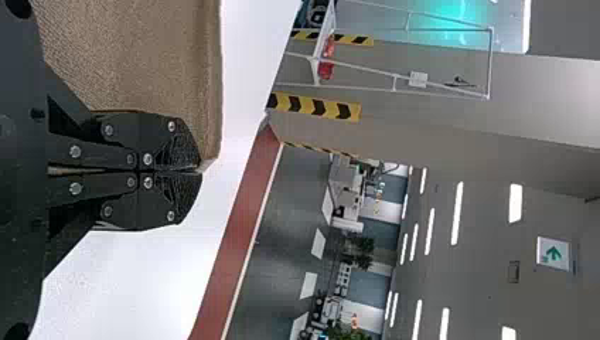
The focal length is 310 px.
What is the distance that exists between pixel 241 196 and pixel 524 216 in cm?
314.4

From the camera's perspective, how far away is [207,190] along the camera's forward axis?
39.6 centimetres

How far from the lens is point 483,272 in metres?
4.297

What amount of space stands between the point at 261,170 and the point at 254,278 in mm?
1208

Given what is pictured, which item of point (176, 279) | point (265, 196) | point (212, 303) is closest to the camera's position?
point (176, 279)

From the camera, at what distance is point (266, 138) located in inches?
111.76

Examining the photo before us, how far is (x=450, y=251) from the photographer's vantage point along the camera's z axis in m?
6.056

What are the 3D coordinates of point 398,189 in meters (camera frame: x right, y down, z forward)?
(4.221, 0.919, 13.841)

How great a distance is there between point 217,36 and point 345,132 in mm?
2194

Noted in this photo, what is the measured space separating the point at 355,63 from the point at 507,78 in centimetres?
104.7

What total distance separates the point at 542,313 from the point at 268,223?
2729 millimetres

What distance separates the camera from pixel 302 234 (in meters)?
5.156

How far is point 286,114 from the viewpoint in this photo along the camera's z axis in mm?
2454

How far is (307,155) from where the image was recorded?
4.472 meters

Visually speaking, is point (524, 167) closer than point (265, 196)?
Yes

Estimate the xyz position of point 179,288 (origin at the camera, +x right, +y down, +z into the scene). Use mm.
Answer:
(-154, 147, 375)

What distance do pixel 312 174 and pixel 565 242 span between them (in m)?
3.262

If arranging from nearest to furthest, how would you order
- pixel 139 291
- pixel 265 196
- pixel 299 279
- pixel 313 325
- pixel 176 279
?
pixel 139 291 < pixel 176 279 < pixel 265 196 < pixel 299 279 < pixel 313 325

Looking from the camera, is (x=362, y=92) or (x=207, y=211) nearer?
(x=207, y=211)

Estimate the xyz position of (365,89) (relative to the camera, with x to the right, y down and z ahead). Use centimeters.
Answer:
(42.0, -54.0, 210.7)

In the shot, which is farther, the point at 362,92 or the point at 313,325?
the point at 313,325

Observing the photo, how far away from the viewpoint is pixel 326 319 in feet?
27.661

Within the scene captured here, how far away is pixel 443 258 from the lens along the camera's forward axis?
6.495 meters
